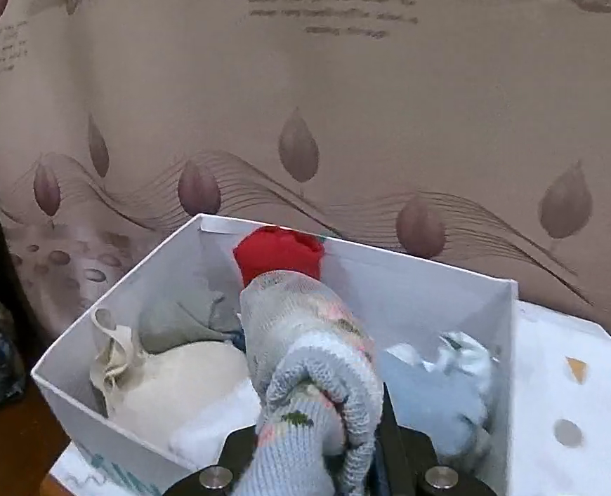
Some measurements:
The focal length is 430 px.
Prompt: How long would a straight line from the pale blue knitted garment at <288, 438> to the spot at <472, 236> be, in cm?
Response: It comes to 41.9 centimetres.

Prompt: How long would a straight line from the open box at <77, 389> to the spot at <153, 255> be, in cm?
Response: It comes to 12.9 centimetres.

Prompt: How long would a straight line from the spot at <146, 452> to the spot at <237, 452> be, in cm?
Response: It comes to 15.1 centimetres.

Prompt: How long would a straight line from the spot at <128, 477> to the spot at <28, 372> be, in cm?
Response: It comes to 94.0 centimetres.

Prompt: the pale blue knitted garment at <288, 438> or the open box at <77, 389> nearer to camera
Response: the pale blue knitted garment

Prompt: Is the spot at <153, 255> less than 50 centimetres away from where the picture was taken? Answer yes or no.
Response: yes

